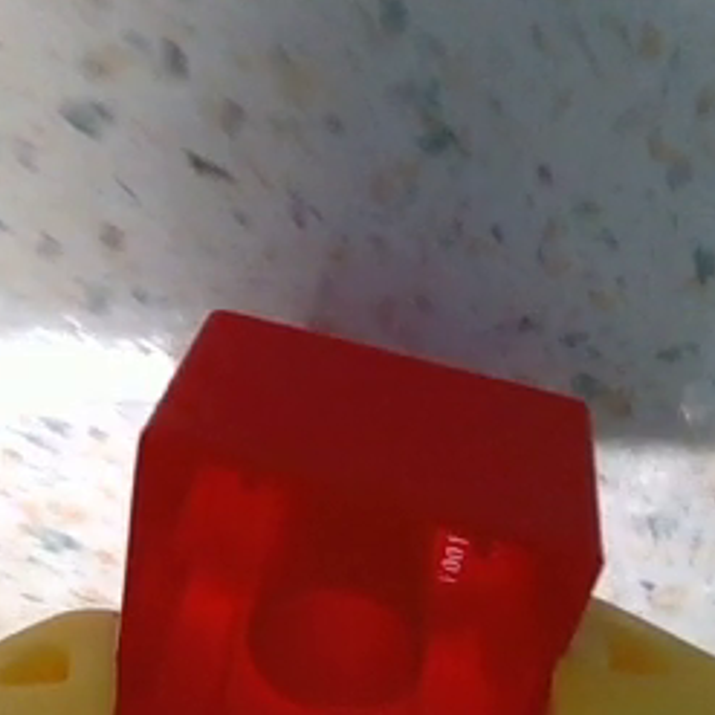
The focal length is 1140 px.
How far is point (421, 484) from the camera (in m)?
0.076
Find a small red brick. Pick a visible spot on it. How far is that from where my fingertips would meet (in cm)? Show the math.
Where the fingertips would meet: at (328, 672), depth ≈ 9.3 cm
Small red brick: at (351, 591), depth ≈ 7.7 cm
Forward = object depth - fingertip depth = 7.7 - 9.3 = -1.6 cm
Right of the fingertips ≈ 0.1 cm
Down from the fingertips ≈ -1.2 cm
Distance = √(forward² + right² + down²) = √((-1.6)² + 0.1² + (-1.2)²) = 2.0 cm
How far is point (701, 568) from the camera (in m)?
0.113
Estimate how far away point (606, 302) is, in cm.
10.4
